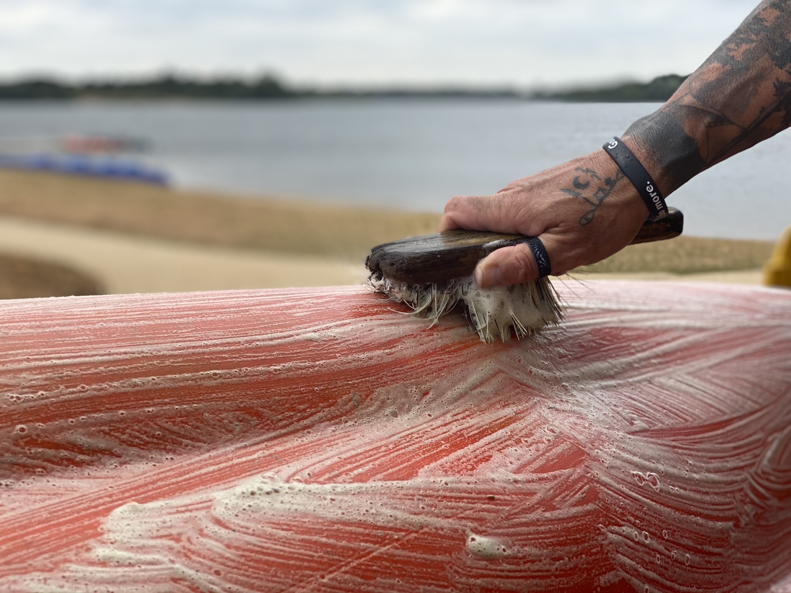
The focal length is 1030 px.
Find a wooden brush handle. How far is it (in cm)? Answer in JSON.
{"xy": [470, 250], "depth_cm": 71.2}
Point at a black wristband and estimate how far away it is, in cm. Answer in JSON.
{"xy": [637, 178], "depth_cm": 72.2}
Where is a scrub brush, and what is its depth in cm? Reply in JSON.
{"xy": [453, 281], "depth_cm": 73.1}
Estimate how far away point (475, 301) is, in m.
0.726
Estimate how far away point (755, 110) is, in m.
0.747
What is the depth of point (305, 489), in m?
0.638
